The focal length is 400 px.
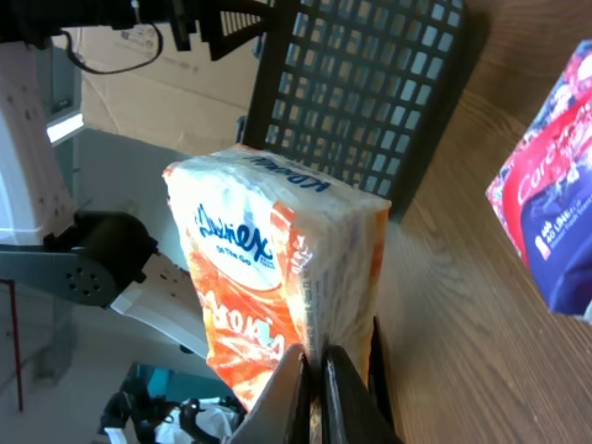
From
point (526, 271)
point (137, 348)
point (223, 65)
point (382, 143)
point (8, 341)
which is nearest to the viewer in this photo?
point (526, 271)

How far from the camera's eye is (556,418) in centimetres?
24.5

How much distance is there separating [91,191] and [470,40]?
390.3cm

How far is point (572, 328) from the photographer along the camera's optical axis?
252 millimetres

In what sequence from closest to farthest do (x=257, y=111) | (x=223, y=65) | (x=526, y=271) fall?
(x=526, y=271) < (x=257, y=111) < (x=223, y=65)

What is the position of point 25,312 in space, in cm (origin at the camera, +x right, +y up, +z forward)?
(-236.3, -79.4, 359.7)

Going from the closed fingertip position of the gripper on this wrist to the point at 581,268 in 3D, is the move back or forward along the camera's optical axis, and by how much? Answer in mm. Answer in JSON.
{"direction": "forward", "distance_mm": 101}

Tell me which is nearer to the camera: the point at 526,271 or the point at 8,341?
the point at 526,271

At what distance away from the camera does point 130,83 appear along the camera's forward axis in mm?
836

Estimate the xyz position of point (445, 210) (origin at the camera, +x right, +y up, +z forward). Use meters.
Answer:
(0.185, 0.014, 0.485)

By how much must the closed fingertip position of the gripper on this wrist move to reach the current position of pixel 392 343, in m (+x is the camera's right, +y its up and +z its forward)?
(0.125, -0.127, 0.433)

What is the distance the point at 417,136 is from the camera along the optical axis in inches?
22.16

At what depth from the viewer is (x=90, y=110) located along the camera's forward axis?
2.868 ft

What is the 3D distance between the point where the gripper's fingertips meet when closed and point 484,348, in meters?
0.298

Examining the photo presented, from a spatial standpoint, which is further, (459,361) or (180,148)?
(180,148)

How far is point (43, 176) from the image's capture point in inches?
15.13

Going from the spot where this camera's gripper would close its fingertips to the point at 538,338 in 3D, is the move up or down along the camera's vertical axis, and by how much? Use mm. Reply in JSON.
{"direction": "down", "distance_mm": 50}

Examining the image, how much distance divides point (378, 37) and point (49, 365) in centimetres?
427.9

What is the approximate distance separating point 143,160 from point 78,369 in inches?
79.71

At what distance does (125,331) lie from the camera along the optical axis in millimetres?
4087

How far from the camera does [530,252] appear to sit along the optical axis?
23.2 cm

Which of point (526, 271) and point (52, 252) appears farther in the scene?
point (52, 252)

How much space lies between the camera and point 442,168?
0.528 m

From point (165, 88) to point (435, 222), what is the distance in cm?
62.6

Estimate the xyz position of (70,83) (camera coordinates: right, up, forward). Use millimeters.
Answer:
(-1875, 1160, 3410)

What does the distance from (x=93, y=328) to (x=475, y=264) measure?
4.349 metres

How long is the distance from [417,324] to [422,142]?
0.260 meters
